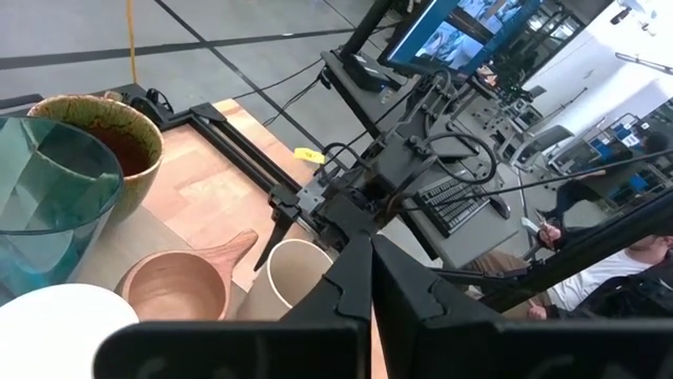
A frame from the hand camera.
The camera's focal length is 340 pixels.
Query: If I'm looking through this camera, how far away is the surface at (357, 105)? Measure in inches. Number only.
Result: 42.5
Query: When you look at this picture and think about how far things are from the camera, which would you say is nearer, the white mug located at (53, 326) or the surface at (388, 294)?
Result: surface at (388, 294)
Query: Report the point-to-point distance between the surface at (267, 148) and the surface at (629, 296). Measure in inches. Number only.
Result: 67.8
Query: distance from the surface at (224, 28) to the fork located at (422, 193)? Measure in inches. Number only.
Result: fork not found
